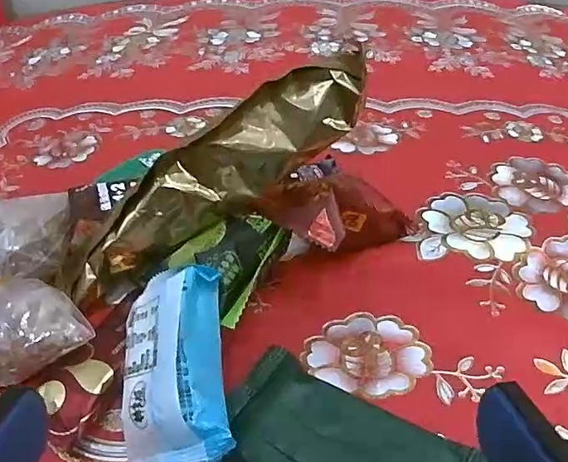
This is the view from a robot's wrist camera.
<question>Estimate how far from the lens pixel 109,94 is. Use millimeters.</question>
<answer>Around 392 mm.</answer>
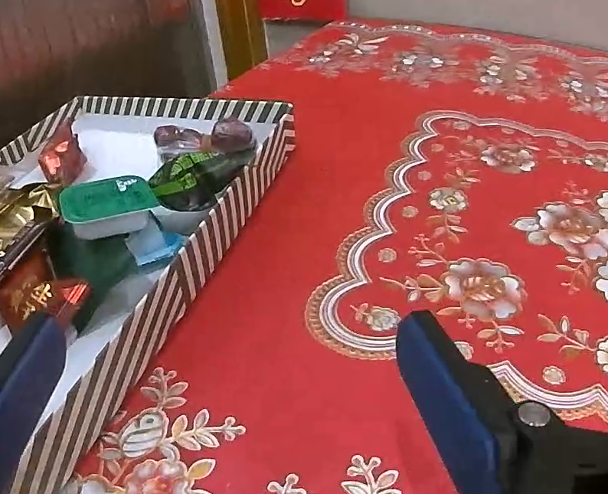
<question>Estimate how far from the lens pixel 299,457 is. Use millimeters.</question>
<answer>Around 180 mm.</answer>
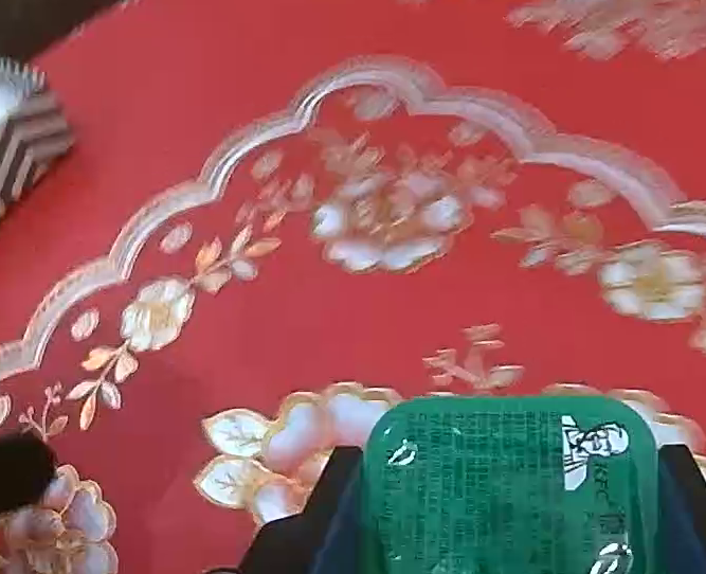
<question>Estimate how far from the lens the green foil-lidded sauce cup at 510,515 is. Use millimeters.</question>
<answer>Around 98 mm.</answer>
